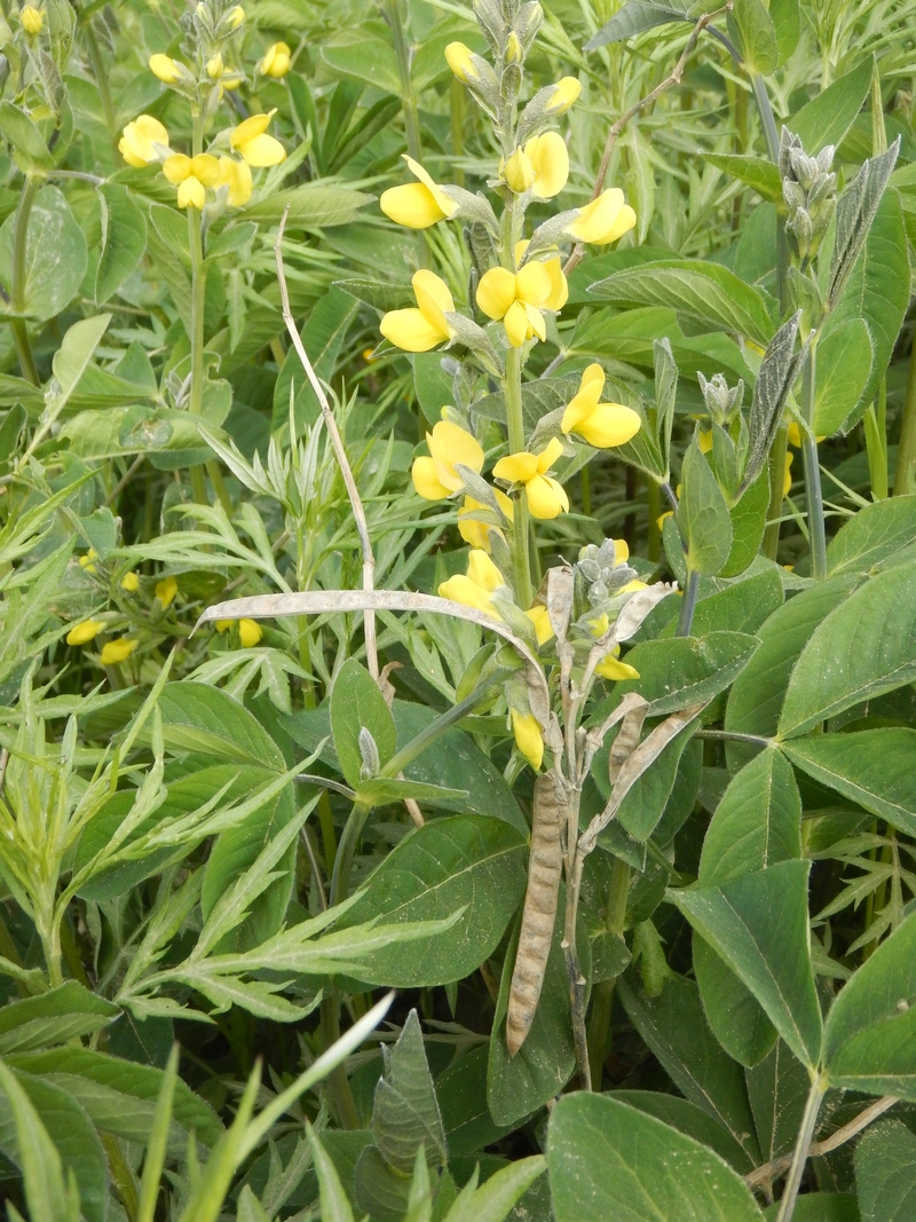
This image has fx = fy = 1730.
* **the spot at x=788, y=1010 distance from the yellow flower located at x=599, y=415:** 15.6 centimeters
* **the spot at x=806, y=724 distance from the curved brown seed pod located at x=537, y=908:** 9.0 centimeters
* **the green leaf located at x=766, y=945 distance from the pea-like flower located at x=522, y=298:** 17.4 centimeters
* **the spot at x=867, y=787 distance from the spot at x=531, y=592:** 10.4 centimeters
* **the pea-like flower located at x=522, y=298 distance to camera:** 44.2 centimeters
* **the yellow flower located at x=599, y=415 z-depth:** 44.7 centimeters
